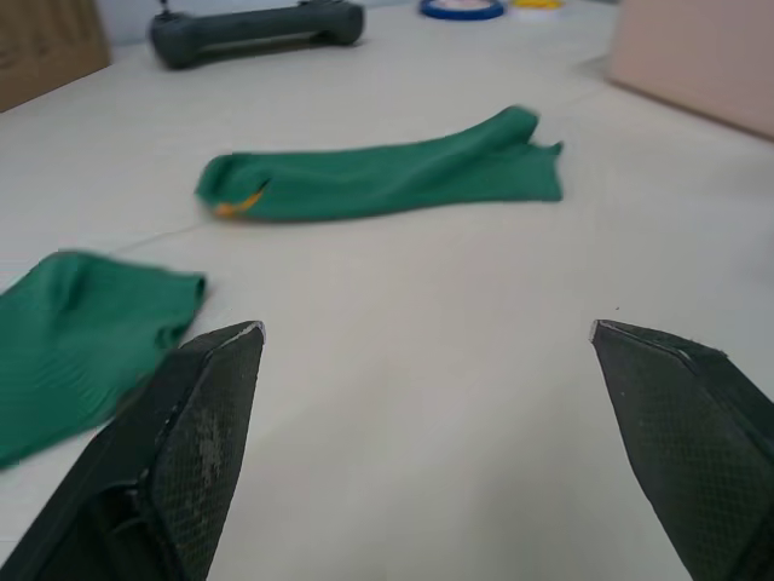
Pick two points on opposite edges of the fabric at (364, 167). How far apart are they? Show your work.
Physical size: about 21.5 cm
Opposite edges: (200, 181), (559, 152)
Apparent size = sqrt((559 - 200)^2 + (181 - 152)^2) = 360 px
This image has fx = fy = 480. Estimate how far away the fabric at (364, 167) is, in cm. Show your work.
Depth = focal length * physical size / apparent size = 480 * 21.5 / 360 = 28.7 cm
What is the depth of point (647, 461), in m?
0.081
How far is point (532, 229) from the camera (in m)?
0.258
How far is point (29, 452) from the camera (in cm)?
15.9
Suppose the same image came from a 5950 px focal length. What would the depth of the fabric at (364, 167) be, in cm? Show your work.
Depth = focal length * physical size / apparent size = 5950 * 21.5 / 360 = 355.3 cm
